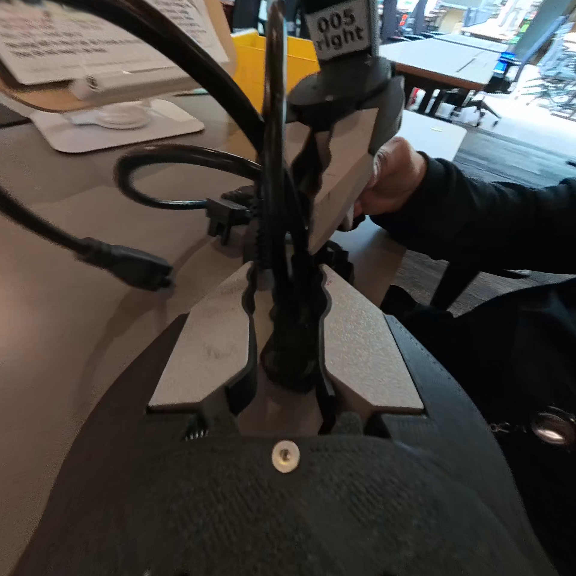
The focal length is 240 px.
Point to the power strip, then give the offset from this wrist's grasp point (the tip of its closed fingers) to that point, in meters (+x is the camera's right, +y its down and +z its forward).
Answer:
(249,243), offset (-0.039, -0.031, 0.093)

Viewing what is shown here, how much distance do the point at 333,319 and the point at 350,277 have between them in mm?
129

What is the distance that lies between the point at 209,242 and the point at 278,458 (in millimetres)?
240

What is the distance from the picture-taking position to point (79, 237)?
24.3cm

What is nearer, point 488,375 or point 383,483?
point 383,483

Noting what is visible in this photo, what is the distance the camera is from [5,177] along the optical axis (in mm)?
288

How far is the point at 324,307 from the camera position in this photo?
0.353ft

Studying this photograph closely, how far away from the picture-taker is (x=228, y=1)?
2.28m

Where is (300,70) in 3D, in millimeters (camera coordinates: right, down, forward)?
(22, -390, 433)

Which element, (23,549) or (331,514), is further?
(23,549)

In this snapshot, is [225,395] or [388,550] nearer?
[388,550]

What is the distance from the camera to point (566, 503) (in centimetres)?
16.8

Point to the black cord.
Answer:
(276, 155)

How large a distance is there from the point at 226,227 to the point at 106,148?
273 mm

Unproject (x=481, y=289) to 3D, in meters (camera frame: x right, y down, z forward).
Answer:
(1.116, 0.006, 1.390)

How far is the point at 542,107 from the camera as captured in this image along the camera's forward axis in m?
4.38

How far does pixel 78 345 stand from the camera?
177 mm

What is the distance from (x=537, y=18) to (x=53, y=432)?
6524 millimetres

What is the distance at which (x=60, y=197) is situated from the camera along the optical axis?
27.8 centimetres

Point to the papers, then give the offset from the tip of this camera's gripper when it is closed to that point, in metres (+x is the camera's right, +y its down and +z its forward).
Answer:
(77, 40), offset (-0.221, -0.246, 0.102)
